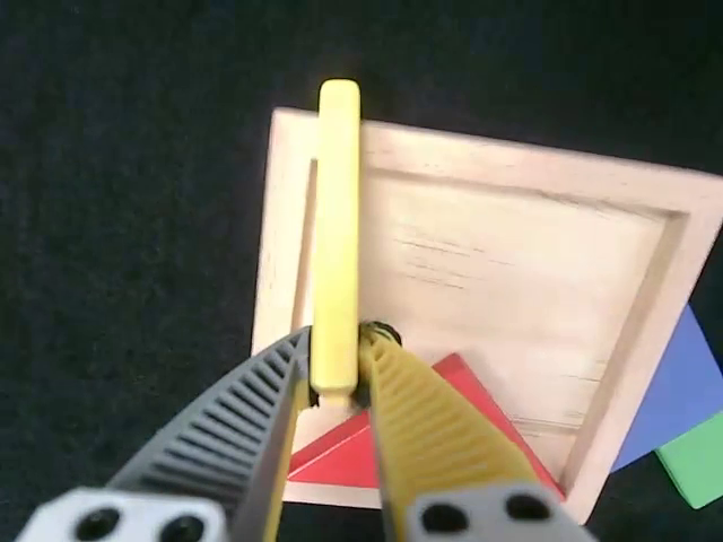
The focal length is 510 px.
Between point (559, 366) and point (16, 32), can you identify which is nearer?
point (16, 32)

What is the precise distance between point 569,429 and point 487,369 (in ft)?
0.114

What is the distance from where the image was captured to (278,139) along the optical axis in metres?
0.120

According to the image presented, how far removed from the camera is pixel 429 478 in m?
0.082

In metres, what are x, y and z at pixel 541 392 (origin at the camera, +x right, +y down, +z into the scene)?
(0.056, 0.038, 0.151)

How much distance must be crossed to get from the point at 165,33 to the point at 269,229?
4.8 cm

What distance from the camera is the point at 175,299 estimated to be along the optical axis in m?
0.134

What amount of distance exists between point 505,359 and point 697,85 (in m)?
0.083

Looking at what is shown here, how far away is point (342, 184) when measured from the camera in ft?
0.360

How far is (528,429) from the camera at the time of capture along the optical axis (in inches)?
6.16

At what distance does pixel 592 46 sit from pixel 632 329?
73mm

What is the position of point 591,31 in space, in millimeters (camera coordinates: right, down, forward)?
(54, -52, 116)

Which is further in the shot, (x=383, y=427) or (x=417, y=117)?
(x=417, y=117)

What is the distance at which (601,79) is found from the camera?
0.393 ft

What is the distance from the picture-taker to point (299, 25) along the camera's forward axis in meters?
0.111

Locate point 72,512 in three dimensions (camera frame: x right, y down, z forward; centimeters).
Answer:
(-3.7, 3.3, 6.9)

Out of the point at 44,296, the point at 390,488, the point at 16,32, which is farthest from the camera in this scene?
the point at 44,296

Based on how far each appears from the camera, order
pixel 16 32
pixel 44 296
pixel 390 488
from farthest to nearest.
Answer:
pixel 44 296 > pixel 16 32 > pixel 390 488

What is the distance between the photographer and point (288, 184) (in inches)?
4.85

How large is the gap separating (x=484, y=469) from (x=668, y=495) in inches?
4.93

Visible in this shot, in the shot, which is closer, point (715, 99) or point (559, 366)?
point (715, 99)

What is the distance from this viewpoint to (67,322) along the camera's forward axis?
0.446 feet

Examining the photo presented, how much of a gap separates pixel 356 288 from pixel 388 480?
0.137 ft
